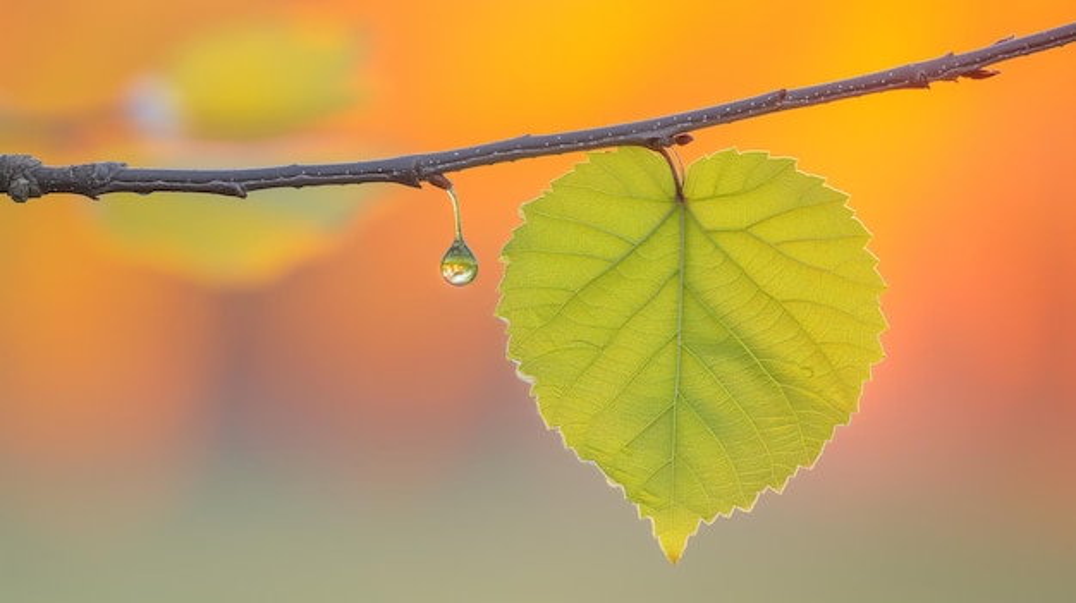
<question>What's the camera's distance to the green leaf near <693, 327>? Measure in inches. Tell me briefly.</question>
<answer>From where the picture was taken, the green leaf near <693, 327> is about 10.9 in away.</answer>
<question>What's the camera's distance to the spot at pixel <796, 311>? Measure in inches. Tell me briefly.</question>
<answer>From where the picture was taken, the spot at pixel <796, 311> is about 11.0 in away.</answer>
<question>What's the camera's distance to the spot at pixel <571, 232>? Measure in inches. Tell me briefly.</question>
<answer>From where the picture was taken, the spot at pixel <571, 232> is about 10.8 in away.</answer>
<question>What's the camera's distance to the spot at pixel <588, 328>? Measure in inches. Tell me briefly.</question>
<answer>From where the picture was taken, the spot at pixel <588, 328> is about 10.8 in away.</answer>
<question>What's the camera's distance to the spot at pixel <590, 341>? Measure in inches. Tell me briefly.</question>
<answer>From where the picture was taken, the spot at pixel <590, 341> is about 10.7 in away.</answer>
